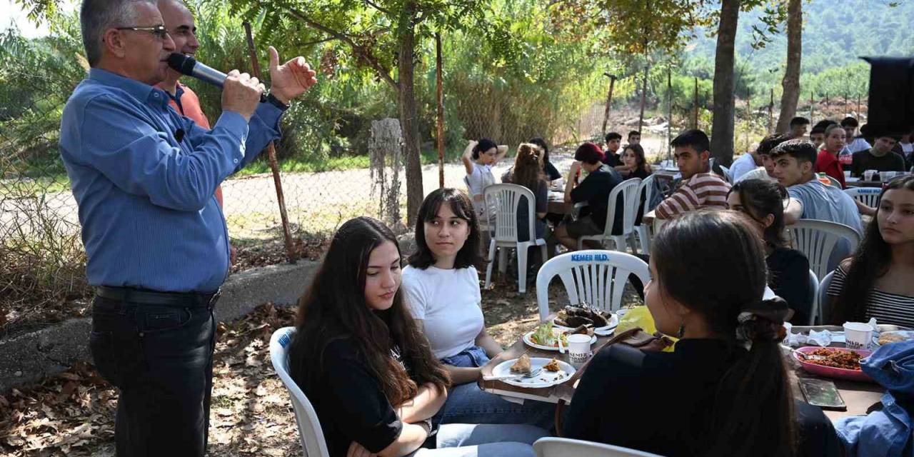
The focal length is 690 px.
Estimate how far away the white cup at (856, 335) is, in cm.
252.1
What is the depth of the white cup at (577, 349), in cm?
259.4
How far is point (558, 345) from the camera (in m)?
2.754
